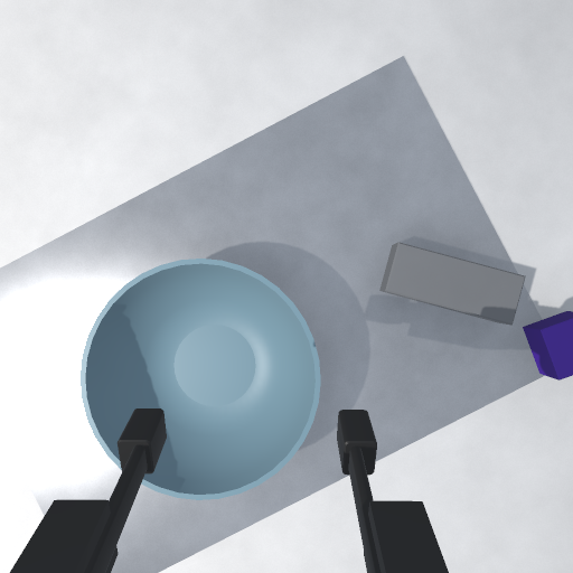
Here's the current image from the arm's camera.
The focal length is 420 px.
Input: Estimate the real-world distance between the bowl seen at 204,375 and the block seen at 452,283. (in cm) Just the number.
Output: 17.0
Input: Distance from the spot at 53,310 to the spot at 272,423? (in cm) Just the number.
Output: 16.7
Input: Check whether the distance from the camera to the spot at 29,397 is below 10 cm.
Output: no
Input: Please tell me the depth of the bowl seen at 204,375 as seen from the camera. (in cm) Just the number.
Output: 28.0
